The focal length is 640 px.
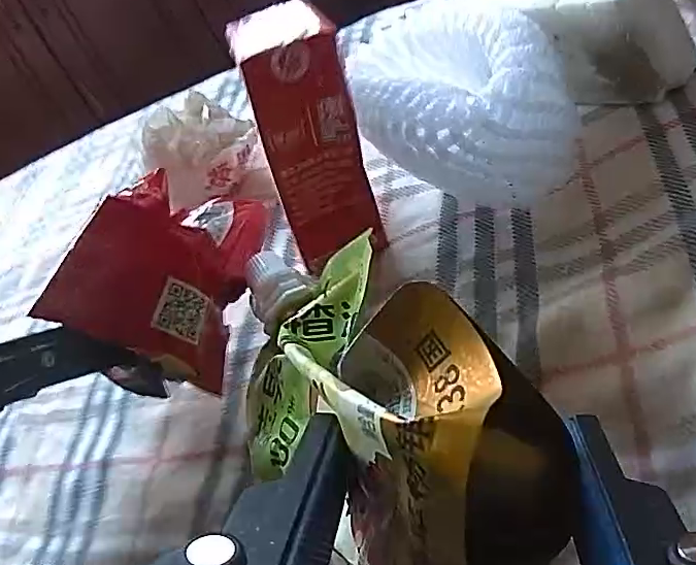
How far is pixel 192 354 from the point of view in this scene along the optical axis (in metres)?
0.192

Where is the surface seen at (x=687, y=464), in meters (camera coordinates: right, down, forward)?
(0.077, 0.043, 0.128)

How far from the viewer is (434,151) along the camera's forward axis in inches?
7.79

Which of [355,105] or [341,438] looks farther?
[355,105]

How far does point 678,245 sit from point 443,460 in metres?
0.111

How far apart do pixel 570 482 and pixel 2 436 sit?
0.270m

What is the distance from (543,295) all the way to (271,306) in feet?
0.265

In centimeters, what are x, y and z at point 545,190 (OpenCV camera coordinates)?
(6.4, -3.0, 19.8)

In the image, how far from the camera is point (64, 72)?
1344 mm

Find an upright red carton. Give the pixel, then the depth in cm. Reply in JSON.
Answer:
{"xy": [318, 146], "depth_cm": 20.2}

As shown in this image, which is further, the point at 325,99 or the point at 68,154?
the point at 68,154

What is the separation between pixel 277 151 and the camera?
0.656 ft

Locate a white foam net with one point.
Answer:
(467, 115)

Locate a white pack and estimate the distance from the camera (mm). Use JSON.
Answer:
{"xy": [632, 23], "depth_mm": 172}

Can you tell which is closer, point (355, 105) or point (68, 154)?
point (355, 105)

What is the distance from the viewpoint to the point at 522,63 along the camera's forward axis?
0.568 feet

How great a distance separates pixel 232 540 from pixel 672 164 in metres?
0.167

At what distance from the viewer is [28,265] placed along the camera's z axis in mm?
385

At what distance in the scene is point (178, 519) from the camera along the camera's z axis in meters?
0.190

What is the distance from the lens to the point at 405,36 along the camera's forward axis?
0.685 ft
